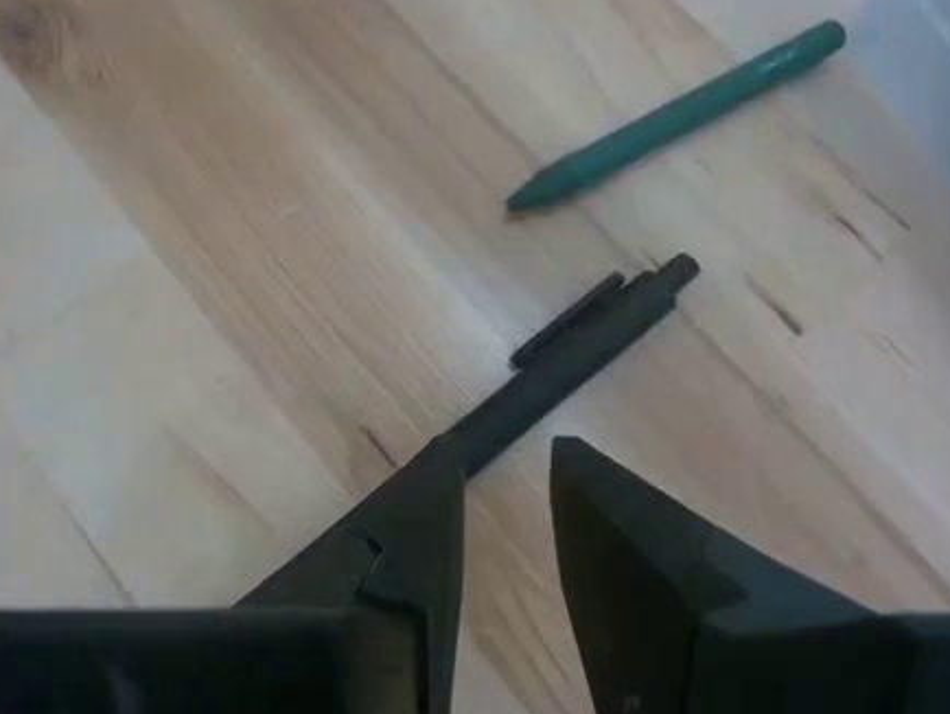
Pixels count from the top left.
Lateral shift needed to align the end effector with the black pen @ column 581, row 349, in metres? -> Around 0.018 metres right.
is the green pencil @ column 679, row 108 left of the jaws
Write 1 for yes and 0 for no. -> 0
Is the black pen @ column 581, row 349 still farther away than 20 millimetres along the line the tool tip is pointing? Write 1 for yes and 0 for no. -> 1
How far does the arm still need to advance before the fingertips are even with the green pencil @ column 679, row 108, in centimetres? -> It's 7.3 centimetres.
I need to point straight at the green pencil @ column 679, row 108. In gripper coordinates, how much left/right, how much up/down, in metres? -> Move the gripper 0.044 metres right and 0.049 metres up.
